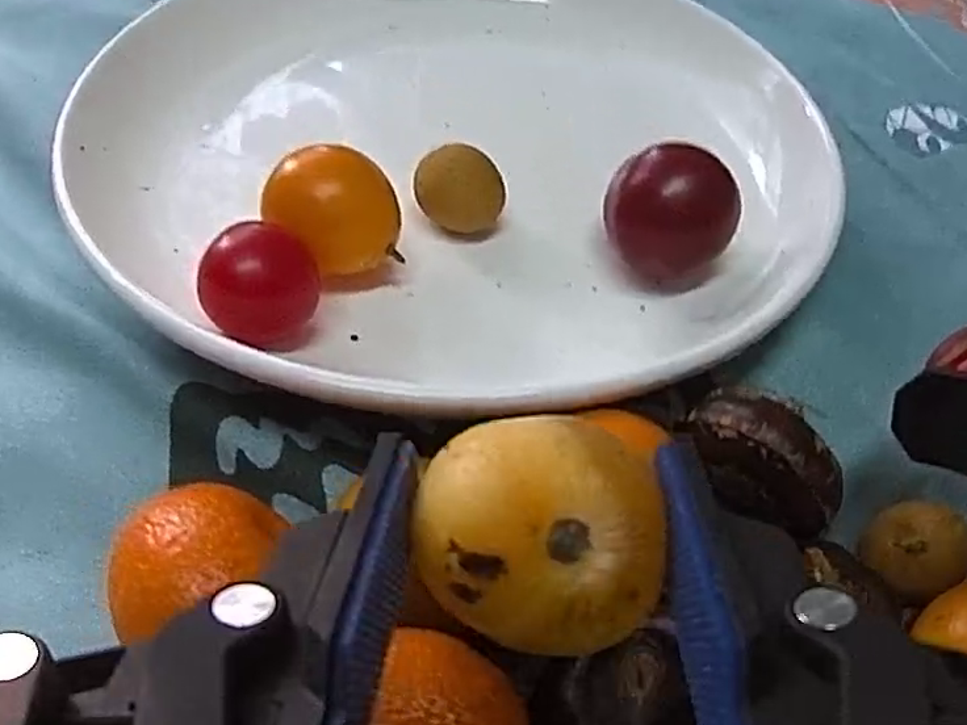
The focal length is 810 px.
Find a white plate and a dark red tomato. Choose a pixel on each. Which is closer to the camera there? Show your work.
White plate: pixel (396, 46), depth ≈ 32.8 cm
Dark red tomato: pixel (256, 277), depth ≈ 18.7 cm
Depths: 18.7 < 32.8
Closer: dark red tomato
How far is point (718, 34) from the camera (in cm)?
31.9
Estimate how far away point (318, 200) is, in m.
0.21
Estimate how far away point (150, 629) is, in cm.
11.8
